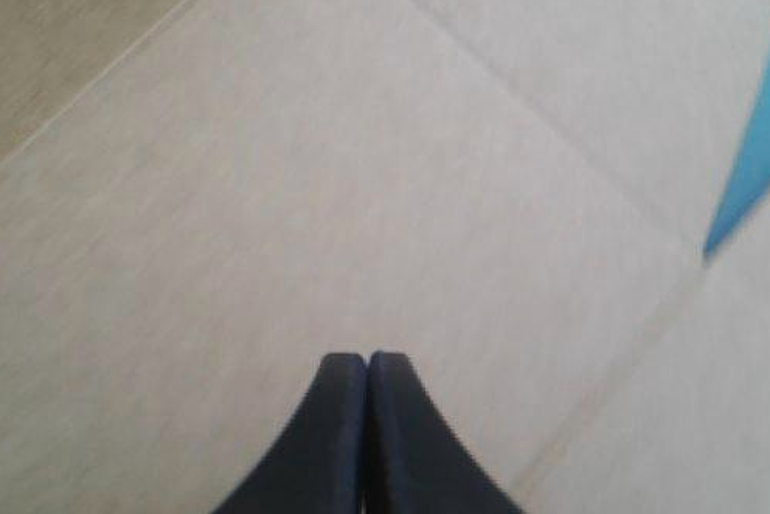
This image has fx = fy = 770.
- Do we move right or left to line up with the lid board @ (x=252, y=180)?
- Left
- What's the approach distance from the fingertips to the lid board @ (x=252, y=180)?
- Approx. 16.2 centimeters
